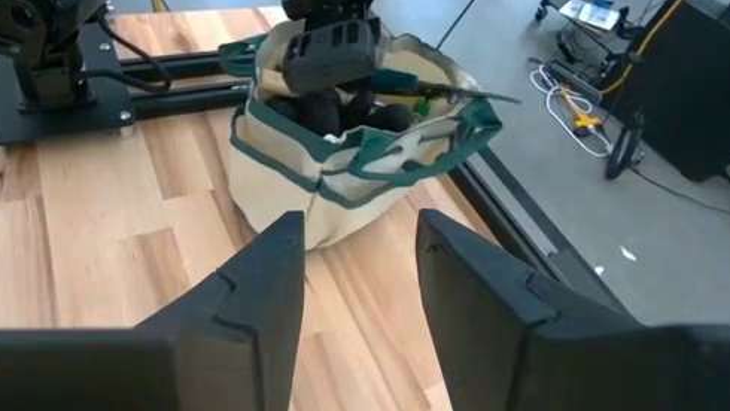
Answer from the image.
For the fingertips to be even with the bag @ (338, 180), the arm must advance 197 mm.
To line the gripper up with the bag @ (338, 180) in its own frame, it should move 1 mm right and 79 mm down.
